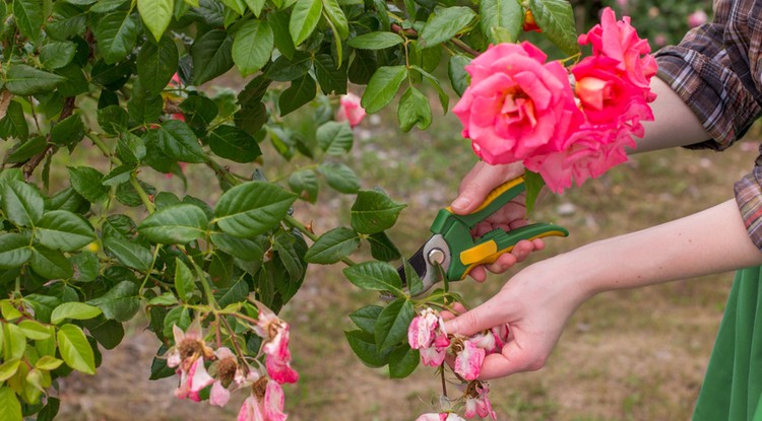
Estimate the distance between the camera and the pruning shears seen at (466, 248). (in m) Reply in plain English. In camera coordinates, the pruning shears seen at (466, 248) have a depth of 1.49 m.
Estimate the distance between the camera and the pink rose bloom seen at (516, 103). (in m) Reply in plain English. In camera coordinates, the pink rose bloom seen at (516, 103) has a depth of 1.16 m.
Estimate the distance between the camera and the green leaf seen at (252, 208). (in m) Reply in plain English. In camera coordinates, the green leaf seen at (252, 208) has a depth of 1.24 m.
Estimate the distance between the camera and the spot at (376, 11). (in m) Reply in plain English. In camera coordinates, the spot at (376, 11) has a depth of 1.39 m.
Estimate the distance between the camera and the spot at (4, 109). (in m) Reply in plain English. In camera coordinates, the spot at (4, 109) has a depth of 1.39 m.
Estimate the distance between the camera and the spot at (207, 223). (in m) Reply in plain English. In camera coordinates, the spot at (207, 223) has a depth of 1.24 m.
